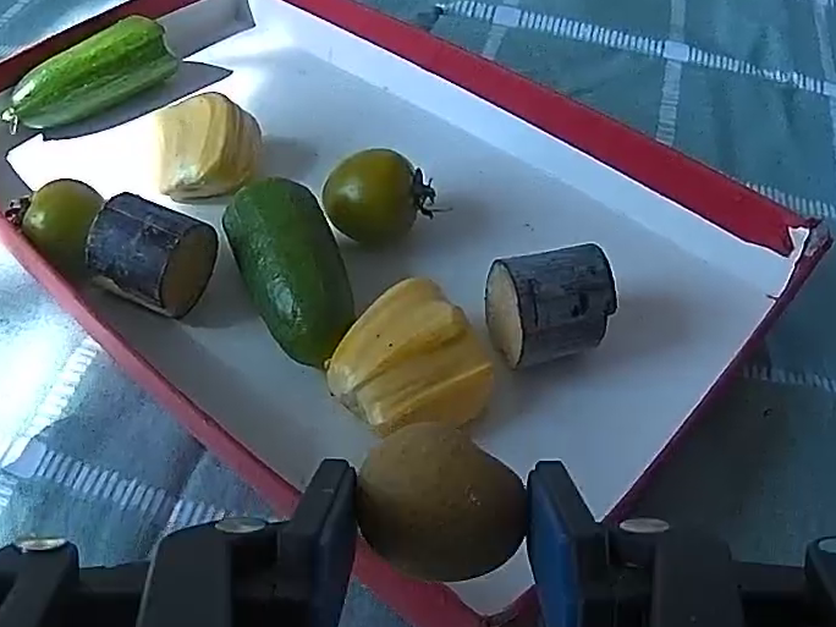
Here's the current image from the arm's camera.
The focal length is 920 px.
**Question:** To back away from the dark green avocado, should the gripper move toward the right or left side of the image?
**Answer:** Right

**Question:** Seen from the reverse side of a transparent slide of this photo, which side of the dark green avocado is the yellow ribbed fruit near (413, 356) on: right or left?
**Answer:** Left

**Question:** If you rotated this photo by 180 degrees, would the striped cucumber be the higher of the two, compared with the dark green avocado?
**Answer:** No

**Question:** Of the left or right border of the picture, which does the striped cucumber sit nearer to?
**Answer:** Left

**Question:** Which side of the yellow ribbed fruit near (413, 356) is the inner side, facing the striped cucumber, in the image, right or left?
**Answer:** Left

